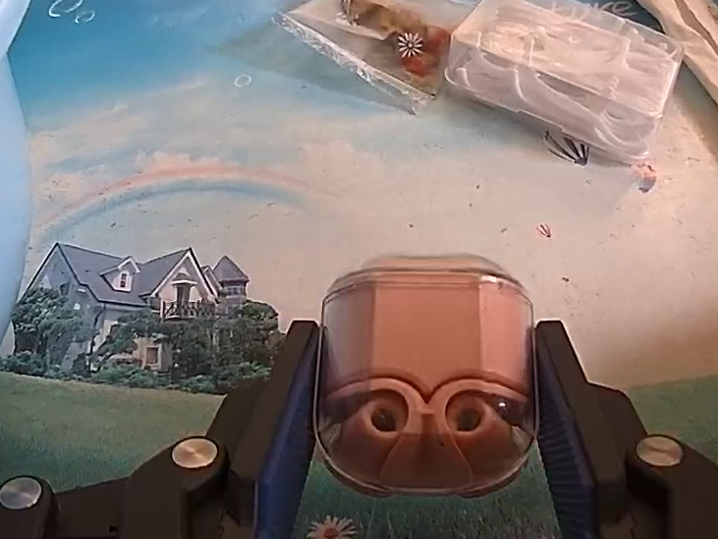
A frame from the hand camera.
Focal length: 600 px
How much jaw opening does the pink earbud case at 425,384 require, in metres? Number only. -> 0.039
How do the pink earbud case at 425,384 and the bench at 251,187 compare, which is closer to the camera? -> pink earbud case
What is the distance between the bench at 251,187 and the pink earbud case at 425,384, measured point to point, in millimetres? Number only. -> 114
